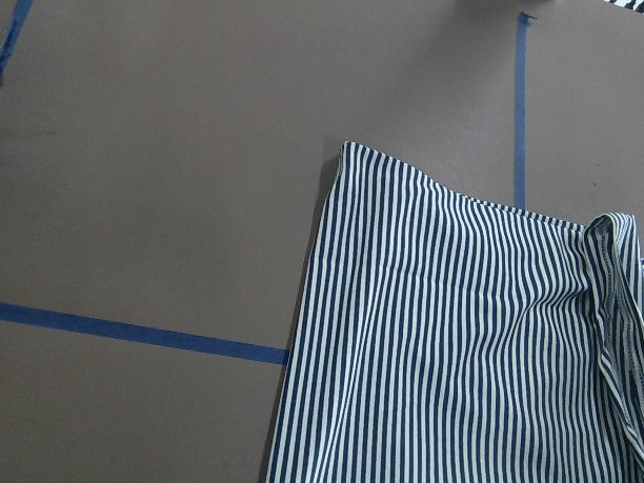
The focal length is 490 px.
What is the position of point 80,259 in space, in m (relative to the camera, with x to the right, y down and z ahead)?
(-0.152, 0.011, 0.310)

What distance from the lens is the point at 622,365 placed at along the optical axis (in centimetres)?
36.5

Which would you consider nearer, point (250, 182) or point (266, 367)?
point (266, 367)

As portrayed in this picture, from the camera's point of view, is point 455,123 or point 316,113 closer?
point 316,113

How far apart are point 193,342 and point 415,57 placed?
293 mm

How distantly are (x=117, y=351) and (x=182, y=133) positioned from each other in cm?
15.5

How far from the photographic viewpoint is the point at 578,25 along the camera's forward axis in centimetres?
47.3

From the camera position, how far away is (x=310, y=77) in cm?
38.8

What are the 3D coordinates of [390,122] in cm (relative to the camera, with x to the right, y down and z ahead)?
(5.5, -9.5, 39.3)

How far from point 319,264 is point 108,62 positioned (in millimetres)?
210

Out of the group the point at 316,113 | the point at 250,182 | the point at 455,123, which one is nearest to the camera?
the point at 250,182

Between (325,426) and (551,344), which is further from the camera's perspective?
(551,344)

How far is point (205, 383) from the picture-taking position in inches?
11.98

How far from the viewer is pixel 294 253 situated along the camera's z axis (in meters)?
0.342

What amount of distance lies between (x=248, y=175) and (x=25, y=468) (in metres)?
0.222

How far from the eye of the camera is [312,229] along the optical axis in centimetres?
35.0

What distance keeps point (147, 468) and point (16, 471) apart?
7.0 centimetres

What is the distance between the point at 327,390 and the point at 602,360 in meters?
0.211

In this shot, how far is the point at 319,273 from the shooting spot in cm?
33.9

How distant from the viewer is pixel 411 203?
365mm

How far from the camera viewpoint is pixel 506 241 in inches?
14.86

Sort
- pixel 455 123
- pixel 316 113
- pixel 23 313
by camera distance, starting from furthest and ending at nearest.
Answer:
pixel 455 123, pixel 316 113, pixel 23 313

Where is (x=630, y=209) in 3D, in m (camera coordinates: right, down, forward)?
(0.269, -0.027, 0.423)
